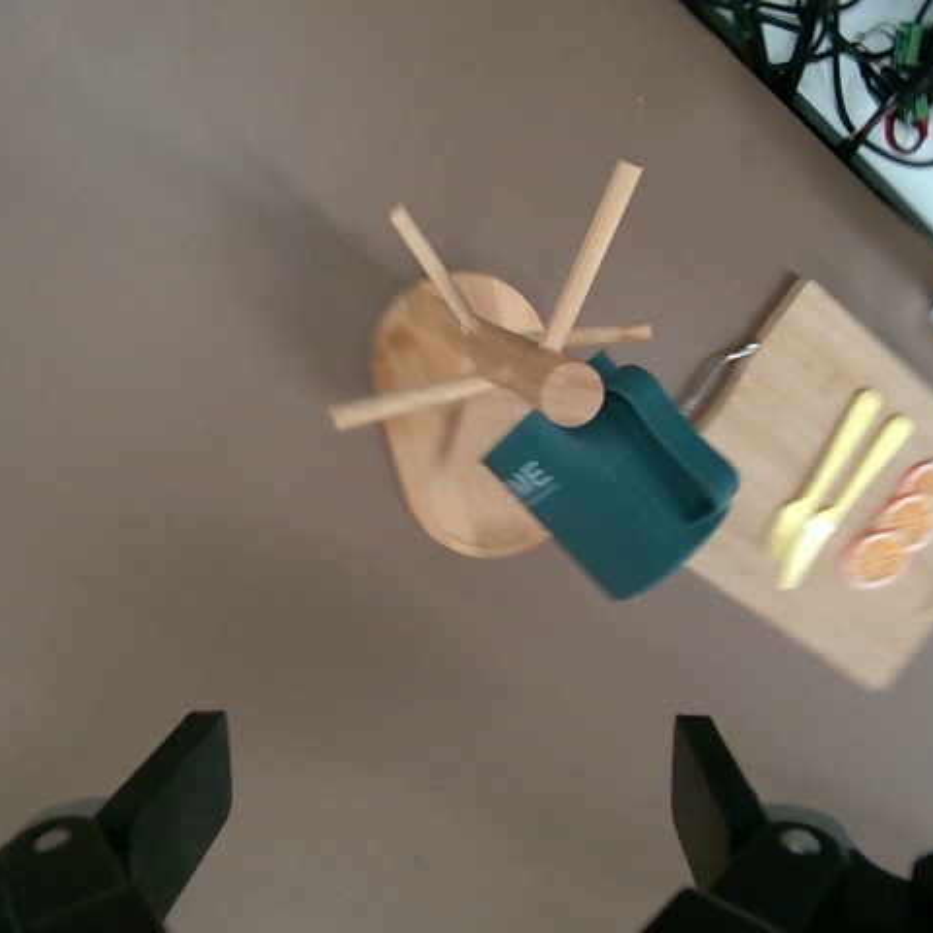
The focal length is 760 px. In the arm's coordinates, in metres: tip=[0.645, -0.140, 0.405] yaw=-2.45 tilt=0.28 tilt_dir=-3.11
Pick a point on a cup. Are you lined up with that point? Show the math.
Cup: pixel (621, 498)
Going straight down, the gripper lands at: (357, 422)
Error right in the image ≈ 0.102 m
Error up in the image ≈ 0.006 m, ignoring height (the point only appears below the landing spot because of the viewpoint)
Image right, in the arm's axes = (cos(yaw), sin(yaw)) = (cos(-2.45), sin(-2.45)) = (-0.770, -0.638)
Image up, in the arm's axes = (-sin(yaw), cos(yaw)) = (0.638, -0.770)
Move = error right · image right + error up · image up = 0.102 · (-0.770, -0.638) + 0.006 · (0.638, -0.770) = (-0.075, -0.070) m
Goal = tip + move = (0.645, -0.140) + (-0.075, -0.070) = (0.570, -0.210) m
Length of the move = √((-0.075)² + (-0.070)²) = 0.103 m
Lined up (within 0.02 m)? 0.103 ≥ 0.02, so no
